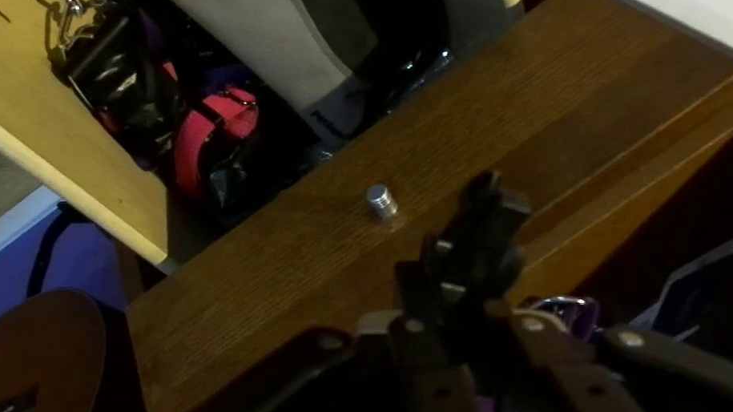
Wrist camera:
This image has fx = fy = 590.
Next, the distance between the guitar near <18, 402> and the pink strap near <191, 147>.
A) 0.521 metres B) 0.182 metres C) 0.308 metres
A)
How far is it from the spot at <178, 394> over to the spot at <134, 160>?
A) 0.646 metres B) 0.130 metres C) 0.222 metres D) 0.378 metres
C)
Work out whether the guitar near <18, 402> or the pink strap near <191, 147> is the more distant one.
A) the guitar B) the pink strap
A)
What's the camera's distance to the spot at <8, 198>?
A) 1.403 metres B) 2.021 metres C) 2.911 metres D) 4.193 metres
A)
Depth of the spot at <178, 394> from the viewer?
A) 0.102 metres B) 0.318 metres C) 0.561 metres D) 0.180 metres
B)
